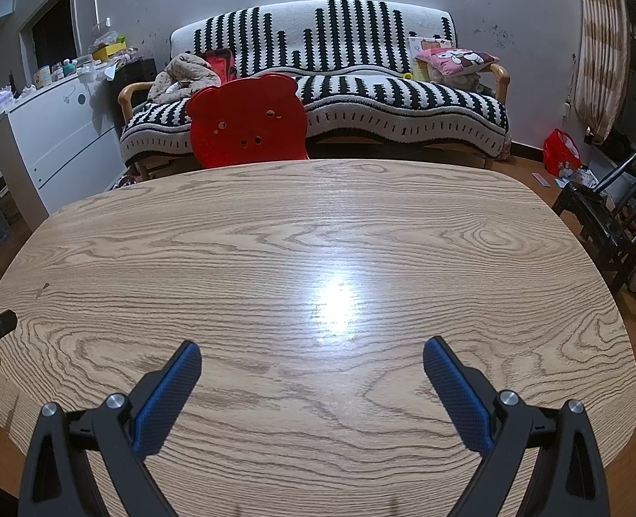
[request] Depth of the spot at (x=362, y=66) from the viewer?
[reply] About 111.1 cm.
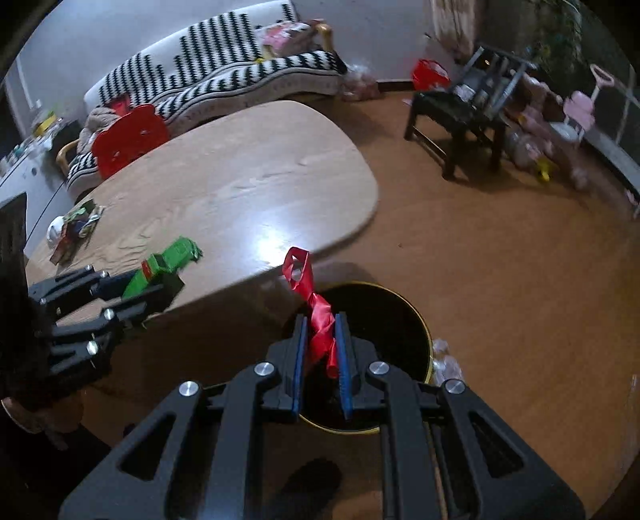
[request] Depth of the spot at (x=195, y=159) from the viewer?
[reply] About 38.8 cm.
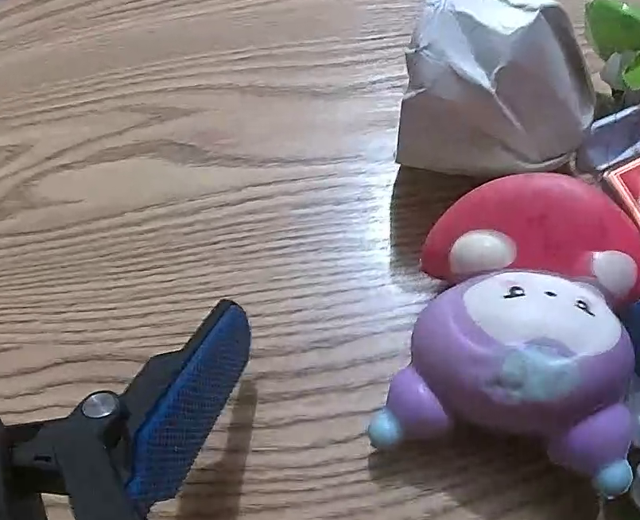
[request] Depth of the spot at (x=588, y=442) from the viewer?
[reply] About 8.7 cm.
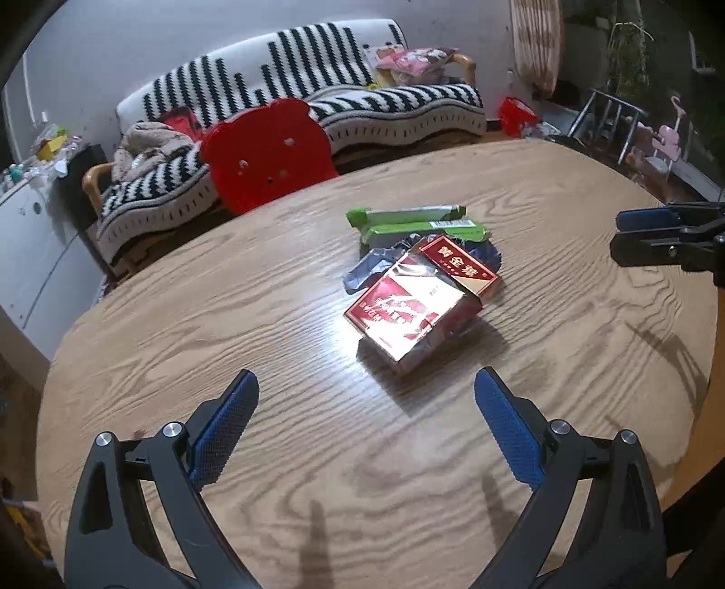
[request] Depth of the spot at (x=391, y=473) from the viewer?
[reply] About 13.7 cm.
